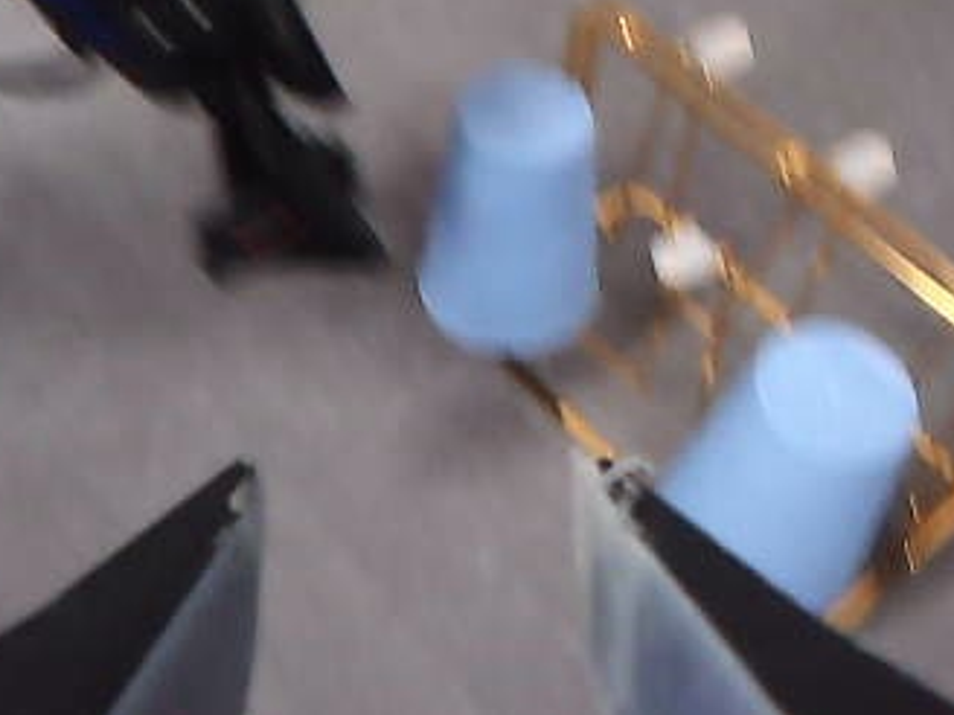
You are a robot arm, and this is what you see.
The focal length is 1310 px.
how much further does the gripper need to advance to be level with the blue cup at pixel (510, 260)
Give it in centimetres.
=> roughly 38.6 cm
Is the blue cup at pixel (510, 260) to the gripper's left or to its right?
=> right
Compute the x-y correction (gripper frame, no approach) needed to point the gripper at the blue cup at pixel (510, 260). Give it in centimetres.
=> right by 2.6 cm and down by 12.7 cm
